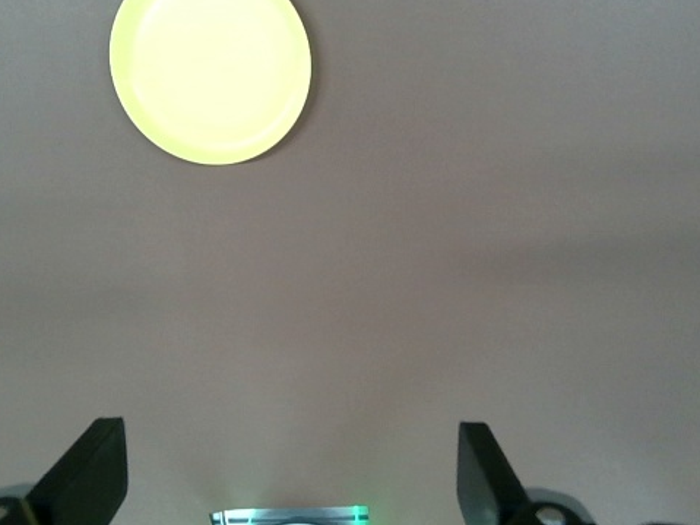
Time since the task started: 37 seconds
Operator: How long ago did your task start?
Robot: 37 seconds ago
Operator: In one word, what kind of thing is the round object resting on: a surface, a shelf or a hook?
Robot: Surface
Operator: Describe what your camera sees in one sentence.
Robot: A round, pale yellow plate lies on a plain grey surface, with two dark gripper fingers and part of a shiny, greenish-lit object at the bottom edge.
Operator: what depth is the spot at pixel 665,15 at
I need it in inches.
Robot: 20.0 inches
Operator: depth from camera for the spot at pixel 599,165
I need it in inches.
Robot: 22.0 inches
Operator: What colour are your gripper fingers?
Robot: Black
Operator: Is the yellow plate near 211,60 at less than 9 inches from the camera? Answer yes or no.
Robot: No
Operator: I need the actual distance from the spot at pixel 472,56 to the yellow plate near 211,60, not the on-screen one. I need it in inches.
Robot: 9.6 inches
